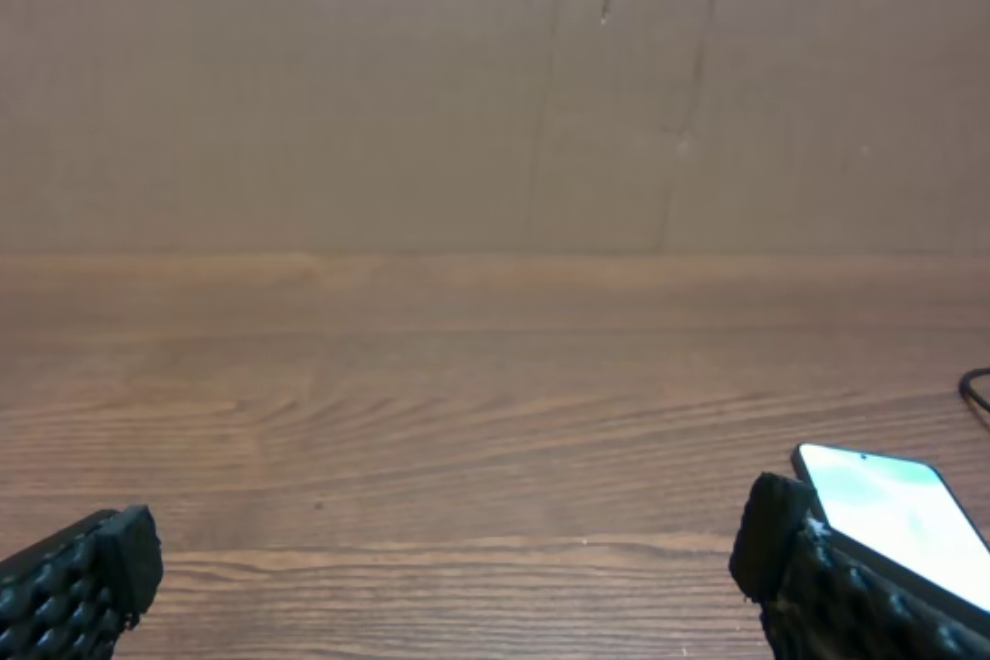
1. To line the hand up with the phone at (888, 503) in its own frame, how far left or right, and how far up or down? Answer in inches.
The gripper should go 9.9 inches to the right and 6.0 inches down.
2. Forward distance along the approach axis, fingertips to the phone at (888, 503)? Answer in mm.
Roughly 178 millimeters.
